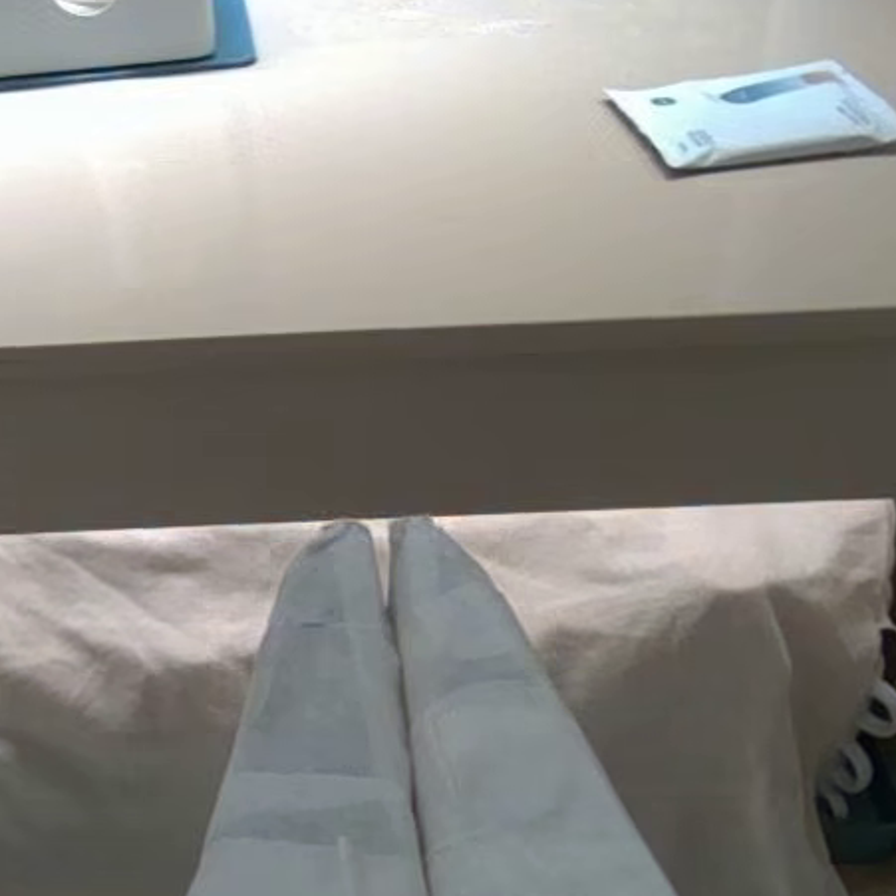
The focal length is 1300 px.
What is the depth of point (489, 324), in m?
0.524
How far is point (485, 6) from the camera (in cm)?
79.6
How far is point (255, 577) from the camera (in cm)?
87.7
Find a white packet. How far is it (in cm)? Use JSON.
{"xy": [795, 112], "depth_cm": 63.7}
